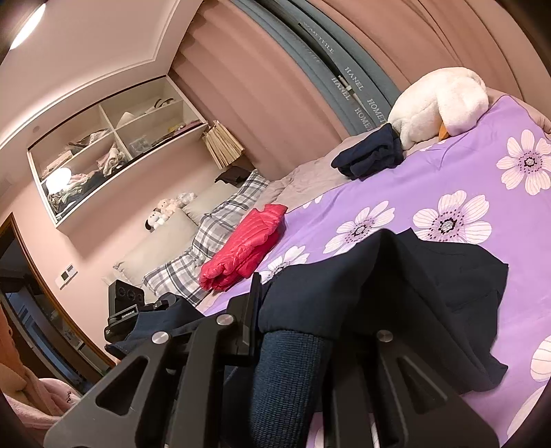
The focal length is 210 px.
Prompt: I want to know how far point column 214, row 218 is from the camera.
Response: About 1.35 metres.

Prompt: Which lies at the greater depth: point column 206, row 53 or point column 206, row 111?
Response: Point column 206, row 111 is further.

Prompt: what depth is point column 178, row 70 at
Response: Roughly 1.59 metres from the viewpoint.

